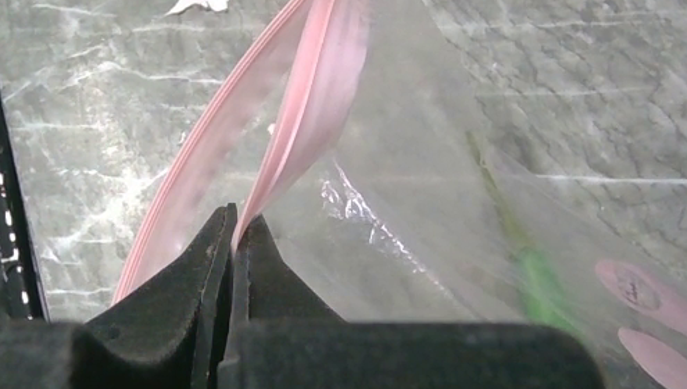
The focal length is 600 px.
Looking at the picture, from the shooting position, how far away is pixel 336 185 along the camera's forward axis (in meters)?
0.283

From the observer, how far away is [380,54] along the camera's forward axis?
29.5 cm

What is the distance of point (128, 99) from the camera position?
30.0 cm

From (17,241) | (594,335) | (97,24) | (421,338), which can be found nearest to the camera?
(421,338)

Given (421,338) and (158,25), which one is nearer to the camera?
(421,338)

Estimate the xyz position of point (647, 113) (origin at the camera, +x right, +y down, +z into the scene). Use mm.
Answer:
(133, -37, 284)

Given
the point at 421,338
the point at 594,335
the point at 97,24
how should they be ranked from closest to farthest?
1. the point at 421,338
2. the point at 594,335
3. the point at 97,24

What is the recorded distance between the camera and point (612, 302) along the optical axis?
10.55 inches

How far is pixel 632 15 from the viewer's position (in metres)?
0.293

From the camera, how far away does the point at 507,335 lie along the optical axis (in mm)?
35

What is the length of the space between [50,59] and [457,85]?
0.704 feet

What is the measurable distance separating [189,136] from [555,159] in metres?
0.171

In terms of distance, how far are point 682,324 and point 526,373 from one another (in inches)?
10.49

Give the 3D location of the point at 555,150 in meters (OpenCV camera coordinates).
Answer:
(0.093, -0.020, 0.283)

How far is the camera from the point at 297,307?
8.7 centimetres

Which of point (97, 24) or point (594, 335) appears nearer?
point (594, 335)

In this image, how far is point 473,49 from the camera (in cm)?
29.4

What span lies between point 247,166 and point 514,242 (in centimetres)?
12.5

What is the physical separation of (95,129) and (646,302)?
0.264 meters

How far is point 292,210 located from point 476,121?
3.73 inches

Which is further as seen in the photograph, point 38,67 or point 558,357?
point 38,67

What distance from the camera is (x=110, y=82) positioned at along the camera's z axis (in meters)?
0.302

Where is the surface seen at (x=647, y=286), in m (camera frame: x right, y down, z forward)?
(0.123, 0.037, 0.270)
